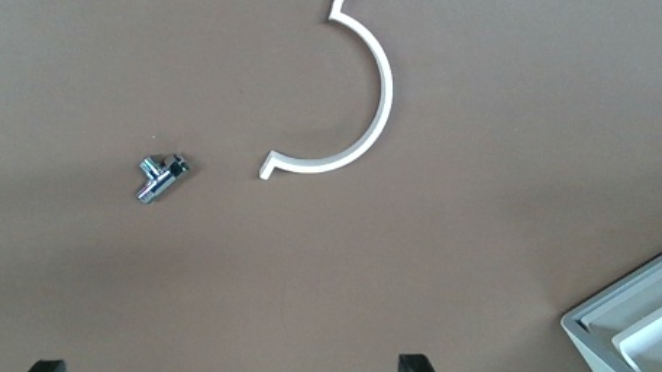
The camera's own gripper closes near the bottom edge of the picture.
Need the left-right offset of the white curved clip wrt the fingertips. Report lengths in centimetres.
1.6 to the right
Robot self-check: advance 17 centimeters in gripper direction; still short of the white curved clip?
Yes
Looking through the wrist camera, do I go up or down to face the white curved clip head-on?
up
